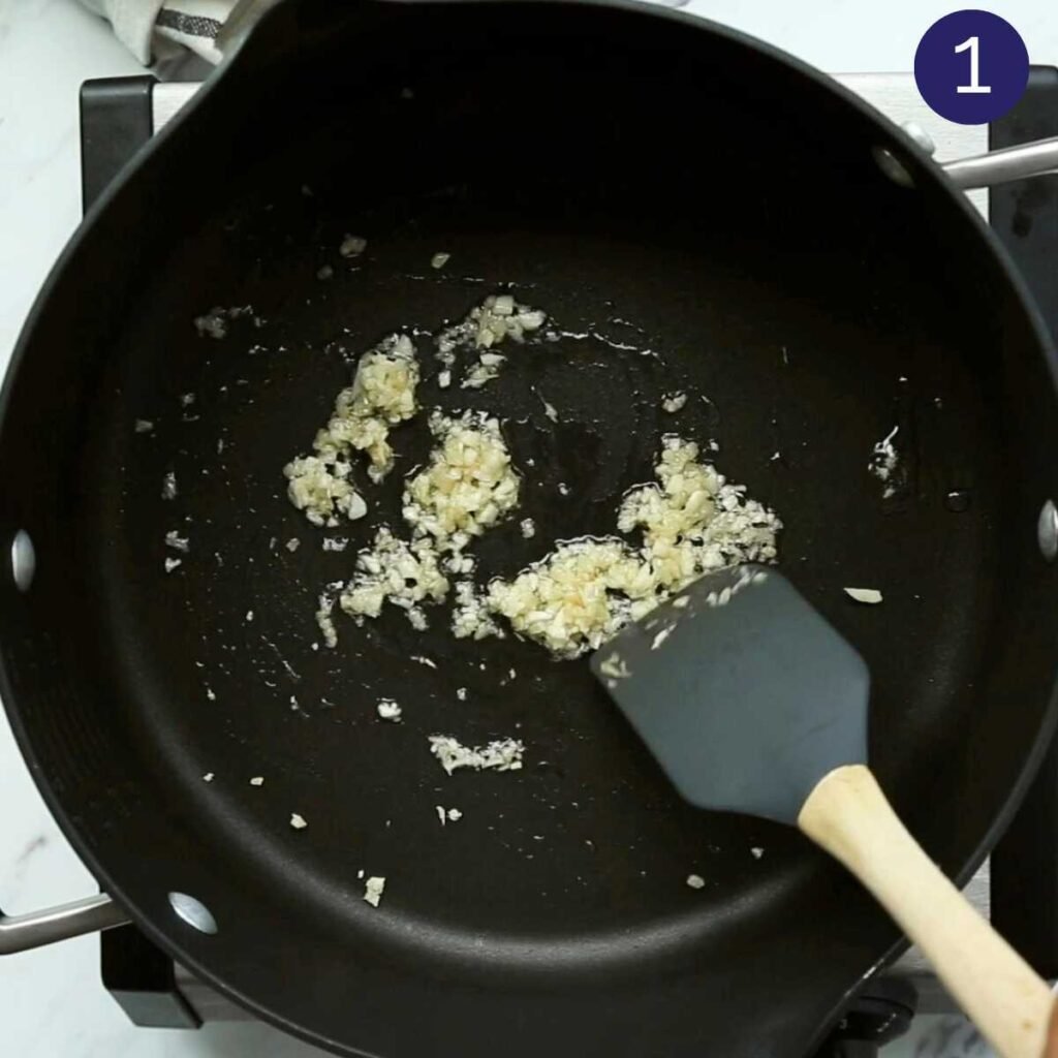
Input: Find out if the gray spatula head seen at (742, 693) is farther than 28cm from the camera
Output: Yes
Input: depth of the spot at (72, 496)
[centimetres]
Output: That's 55.9cm.
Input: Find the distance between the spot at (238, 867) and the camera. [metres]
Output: I'd estimate 0.566m.
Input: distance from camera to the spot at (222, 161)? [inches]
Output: About 21.7in from the camera.
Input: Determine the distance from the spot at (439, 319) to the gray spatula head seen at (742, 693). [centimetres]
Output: Around 14.4cm.
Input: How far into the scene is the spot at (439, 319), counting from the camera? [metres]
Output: The camera is 0.569m from the spot at (439, 319).
